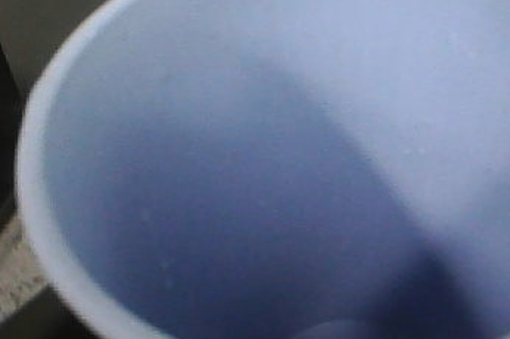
Lining the jaws up with the pale blue ribbed cup requires a translation of 0.0 inches left and 0.3 inches up.
The depth of the pale blue ribbed cup is 5.5 inches.
